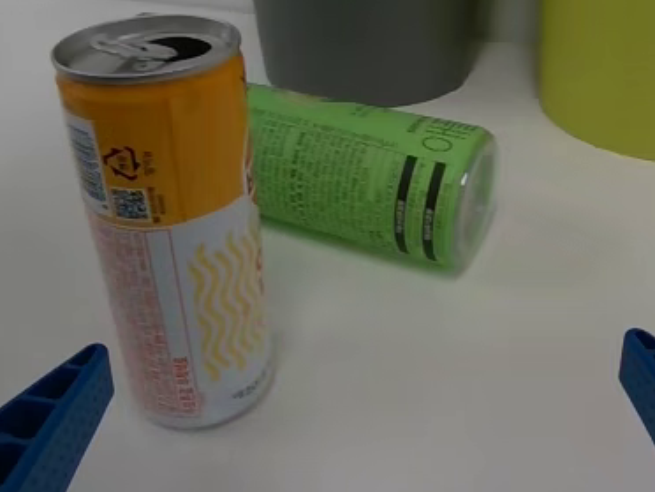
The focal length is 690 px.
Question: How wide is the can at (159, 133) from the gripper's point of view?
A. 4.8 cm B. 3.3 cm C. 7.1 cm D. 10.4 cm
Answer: A.

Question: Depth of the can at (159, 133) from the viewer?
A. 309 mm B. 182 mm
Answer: B.

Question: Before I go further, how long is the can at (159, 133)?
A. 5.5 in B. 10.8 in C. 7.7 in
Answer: A.

